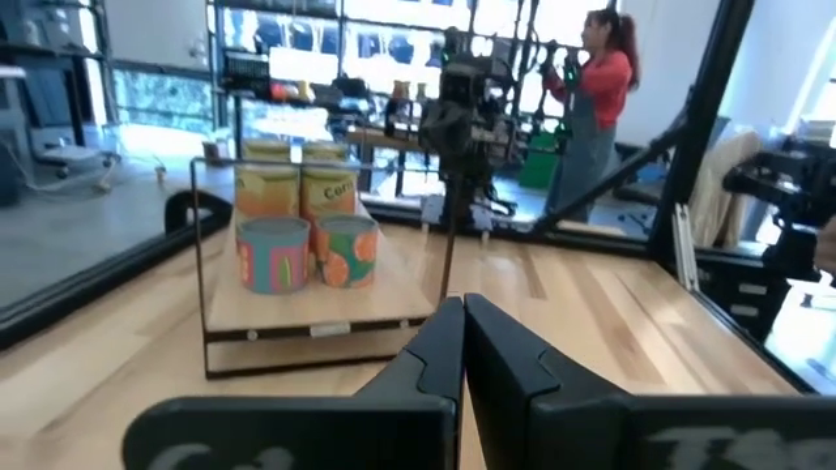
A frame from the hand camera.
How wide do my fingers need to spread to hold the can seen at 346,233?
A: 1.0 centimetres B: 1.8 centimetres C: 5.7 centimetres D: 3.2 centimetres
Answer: C
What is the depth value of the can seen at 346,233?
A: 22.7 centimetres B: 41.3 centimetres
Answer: B
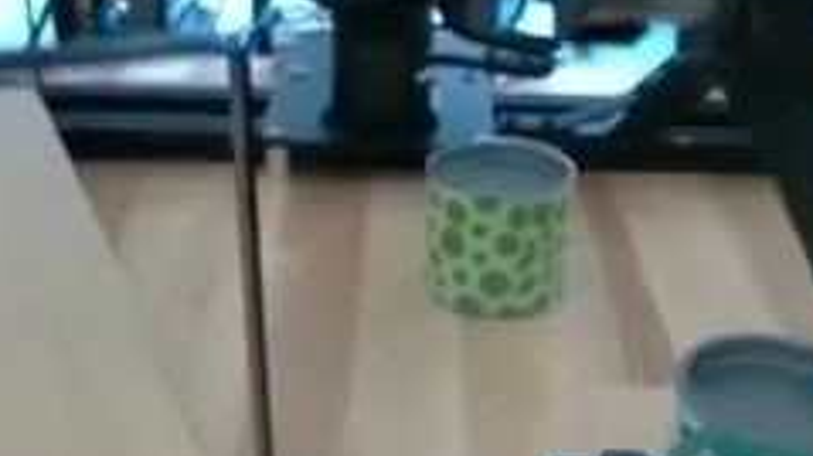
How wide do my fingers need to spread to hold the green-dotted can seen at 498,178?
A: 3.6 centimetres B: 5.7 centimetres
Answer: B
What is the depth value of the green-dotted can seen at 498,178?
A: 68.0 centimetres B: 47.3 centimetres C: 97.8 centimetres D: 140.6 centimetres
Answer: B
